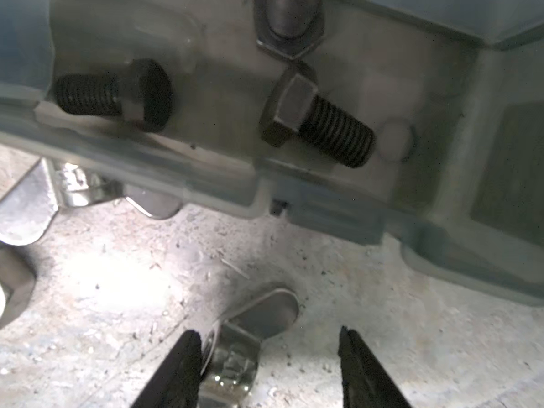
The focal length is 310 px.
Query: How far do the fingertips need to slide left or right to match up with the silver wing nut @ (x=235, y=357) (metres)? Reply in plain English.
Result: 0.009 metres to the left, roughly.
